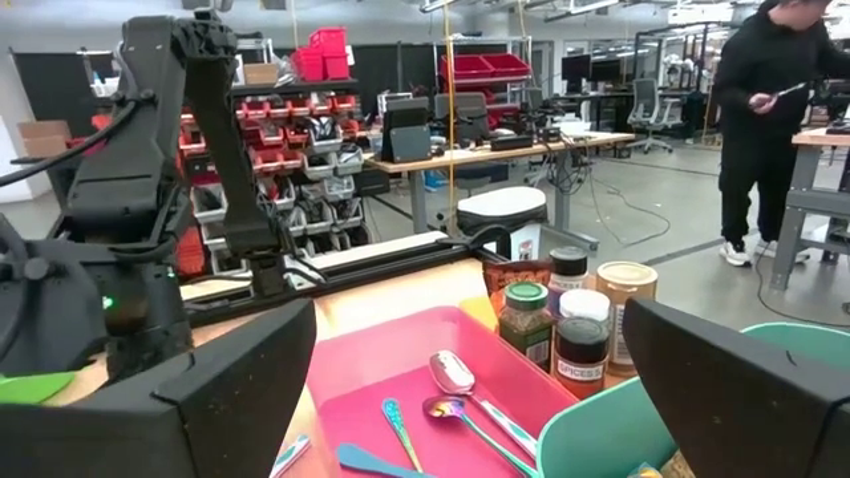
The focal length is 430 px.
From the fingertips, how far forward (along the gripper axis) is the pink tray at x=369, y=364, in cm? About 30.4 centimeters
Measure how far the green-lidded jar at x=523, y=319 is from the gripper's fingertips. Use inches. About 13.1 inches
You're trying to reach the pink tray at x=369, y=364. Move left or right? Left
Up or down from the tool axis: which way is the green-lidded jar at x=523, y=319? Down
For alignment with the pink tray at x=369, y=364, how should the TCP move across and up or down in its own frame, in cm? 7.5 centimeters left, 23.9 centimeters down
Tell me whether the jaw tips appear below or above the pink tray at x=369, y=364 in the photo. Above
